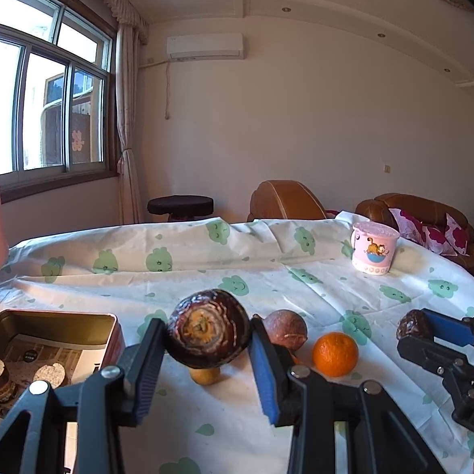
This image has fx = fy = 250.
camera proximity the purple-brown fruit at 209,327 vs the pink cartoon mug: The purple-brown fruit
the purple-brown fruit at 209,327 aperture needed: 3.9 centimetres
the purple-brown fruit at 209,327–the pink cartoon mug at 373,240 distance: 41.5 centimetres
